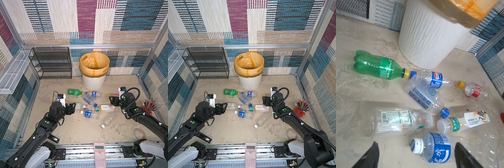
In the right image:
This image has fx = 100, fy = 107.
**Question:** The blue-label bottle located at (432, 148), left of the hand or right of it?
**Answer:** For the blue-label bottle located at (432, 148), it's right.

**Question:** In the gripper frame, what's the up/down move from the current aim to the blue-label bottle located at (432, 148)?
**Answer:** Shift 5.2in down to line up.

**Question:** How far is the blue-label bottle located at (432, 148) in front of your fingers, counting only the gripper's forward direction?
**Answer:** Something like 3.6in.

